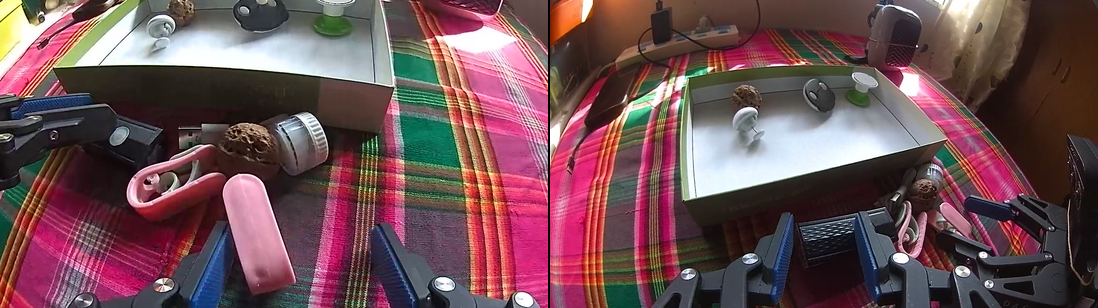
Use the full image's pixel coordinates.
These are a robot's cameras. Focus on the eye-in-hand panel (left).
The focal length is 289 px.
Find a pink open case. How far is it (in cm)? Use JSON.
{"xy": [172, 186], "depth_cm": 12.6}
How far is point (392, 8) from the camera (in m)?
0.277
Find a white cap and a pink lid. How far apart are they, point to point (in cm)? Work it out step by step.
White cap: pixel (303, 141), depth ≈ 12.8 cm
Pink lid: pixel (259, 233), depth ≈ 10.4 cm
Difference in the image plane ≈ 3.9 cm
Depth difference = 12.8 - 10.4 = 2.4 cm
Straight-line distance = √(difference in the image plane² + depth difference²) = √(3.9² + 2.4²) = 4.6 cm
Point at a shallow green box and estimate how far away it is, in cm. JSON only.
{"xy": [190, 85], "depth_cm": 15.3}
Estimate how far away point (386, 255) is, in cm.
9.6
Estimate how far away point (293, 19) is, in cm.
24.0
